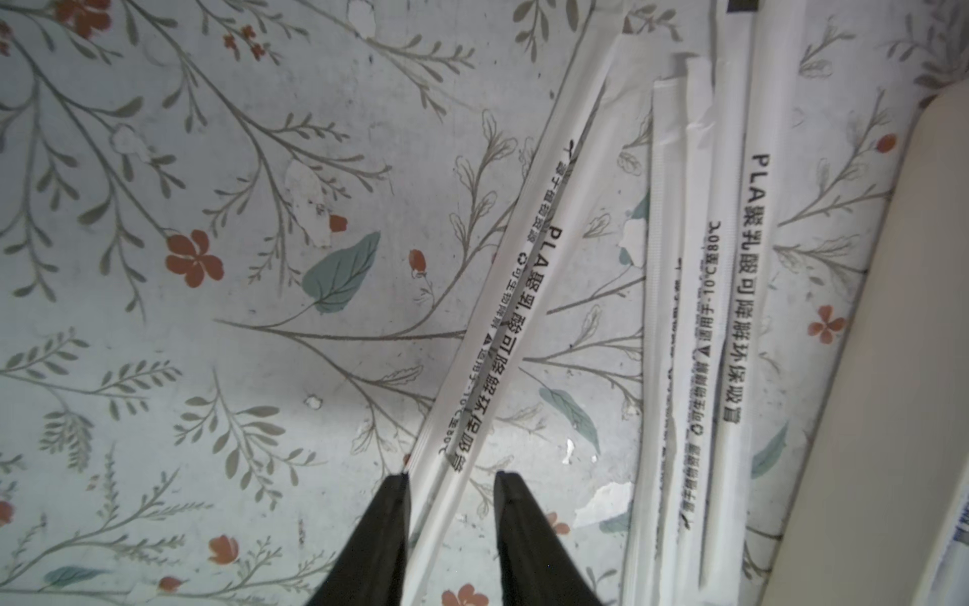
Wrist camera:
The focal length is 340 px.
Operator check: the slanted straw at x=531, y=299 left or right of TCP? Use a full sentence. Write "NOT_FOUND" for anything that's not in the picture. To line up with the slanted straw at x=531, y=299, the gripper must shift right.
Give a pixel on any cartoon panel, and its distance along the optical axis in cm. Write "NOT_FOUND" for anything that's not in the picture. NOT_FOUND
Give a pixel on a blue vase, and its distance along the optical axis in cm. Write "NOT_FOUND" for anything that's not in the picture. NOT_FOUND
